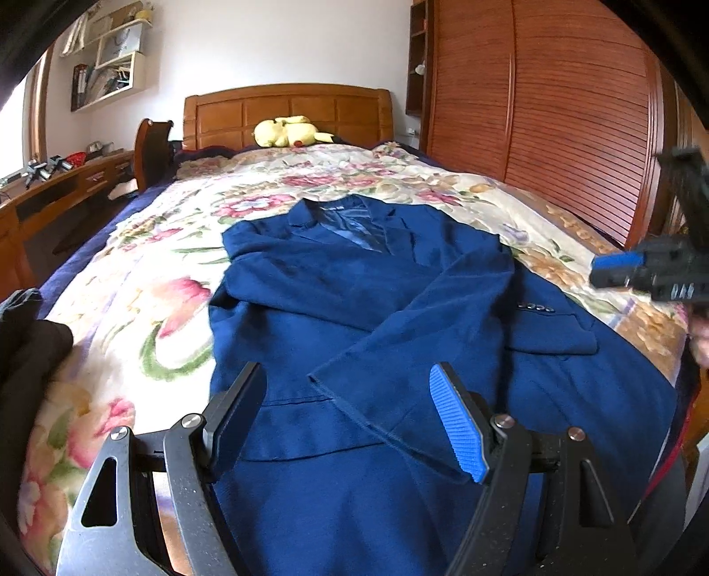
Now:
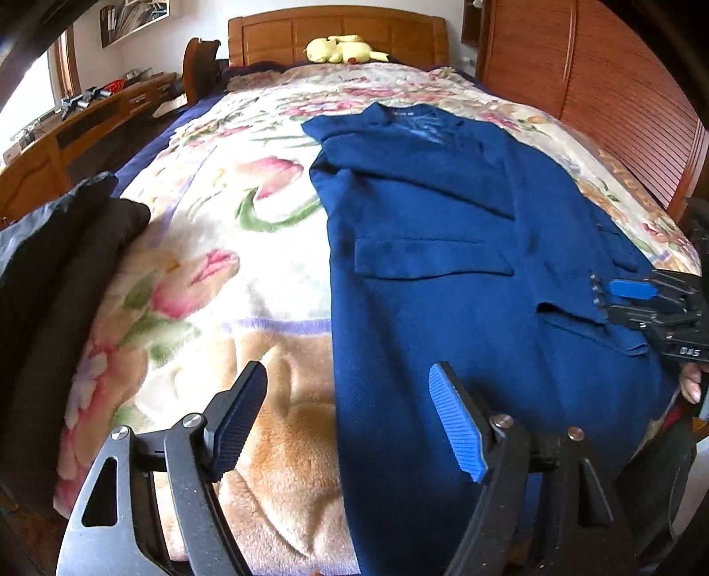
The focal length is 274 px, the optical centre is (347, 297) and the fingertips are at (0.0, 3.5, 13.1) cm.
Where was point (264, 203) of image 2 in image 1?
[165, 344]
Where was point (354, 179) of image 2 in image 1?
[250, 316]
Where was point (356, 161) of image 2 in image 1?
[255, 292]
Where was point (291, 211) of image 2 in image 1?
[188, 356]
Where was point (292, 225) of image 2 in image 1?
[187, 373]
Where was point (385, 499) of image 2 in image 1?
out of view
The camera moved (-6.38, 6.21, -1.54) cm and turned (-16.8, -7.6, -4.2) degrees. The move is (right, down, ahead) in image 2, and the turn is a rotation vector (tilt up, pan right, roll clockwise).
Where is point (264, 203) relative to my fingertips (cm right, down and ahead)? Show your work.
Same point in image 1: (165, 344)
Lens distortion: too large to triangulate
Depth by eye ≈ 26.9 cm
Right of the camera ≈ -8.8 cm
Down from the camera ≈ -10.0 cm
Offset = (right, down, depth) - fingertips = (-8.8, -10.0, 26.9) - (0.0, 3.5, 13.1) = (-8.8, -13.5, 13.8) cm
If I closed now, would that point be between the fingertips? no
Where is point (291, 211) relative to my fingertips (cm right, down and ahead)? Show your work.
Same point in image 1: (188, 356)
Lens distortion: too large to triangulate
Depth by eye ≈ 25.7 cm
Right of the camera ≈ -5.5 cm
Down from the camera ≈ -8.5 cm
Offset = (right, down, depth) - fingertips = (-5.5, -8.5, 25.7) - (0.0, 3.5, 13.1) = (-5.5, -12.0, 12.6) cm
If I closed now, would that point be between the fingertips? no
